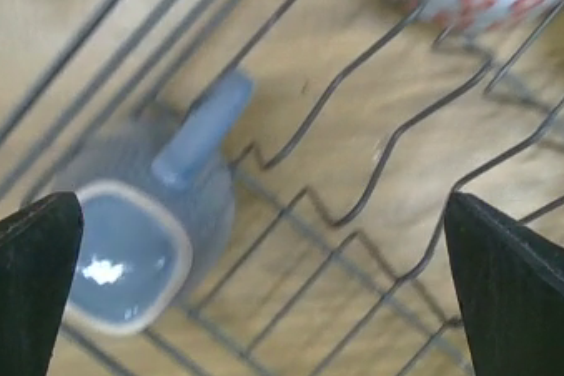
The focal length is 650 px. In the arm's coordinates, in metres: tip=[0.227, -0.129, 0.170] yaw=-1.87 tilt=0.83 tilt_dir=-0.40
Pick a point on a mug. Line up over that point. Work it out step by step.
Mug: pixel (148, 182)
Where the gripper would land: (242, 152)
Gap right in the image ≈ -0.030 m
Gap up in the image ≈ 0.000 m
Image right, in the arm's axes = (cos(yaw), sin(yaw)) = (cos(-1.87), sin(-1.87)) = (-0.295, -0.956)
Image up, in the arm's axes = (-sin(yaw), cos(yaw)) = (0.956, -0.295)
Move = gap right · image right + gap up · image up = -0.030 · (-0.295, -0.956) + 0.000 · (0.956, -0.295) = (0.009, 0.029) m
New position = tip + move = (0.227, -0.129) + (0.009, 0.029) = (0.236, -0.100) m
Distance to move = √(0.009² + 0.029²) = 0.030 m
Lined up already (within 0.02 m)? 0.030 ≥ 0.02, so no
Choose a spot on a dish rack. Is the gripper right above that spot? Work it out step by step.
Dish rack: pixel (315, 301)
Where the gripper would land: (242, 152)
Gap right in the image ≈ 0.035 m
Gap up in the image ≈ -0.073 m
Image right, in the arm's axes = (cos(yaw), sin(yaw)) = (cos(-1.87), sin(-1.87)) = (-0.295, -0.956)
Image up, in the arm's axes = (-sin(yaw), cos(yaw)) = (0.956, -0.295)
Move = gap right · image right + gap up · image up = 0.035 · (-0.295, -0.956) + (-0.073) · (0.956, -0.295) = (-0.080, -0.012) m
New position = tip + move = (0.227, -0.129) + (-0.080, -0.012) = (0.147, -0.141) m
Distance to move = √((-0.080)² + (-0.012)²) = 0.081 m
Lined up (within 0.02 m)? 0.081 ≥ 0.02, so no
